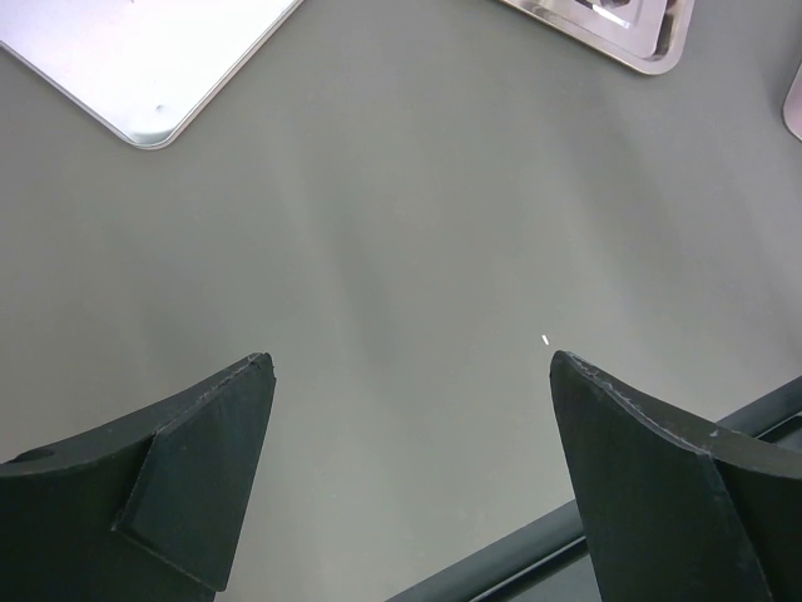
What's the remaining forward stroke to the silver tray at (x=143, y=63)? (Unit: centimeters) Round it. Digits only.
23
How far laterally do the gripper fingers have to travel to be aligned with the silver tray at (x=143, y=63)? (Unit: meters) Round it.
left 0.17
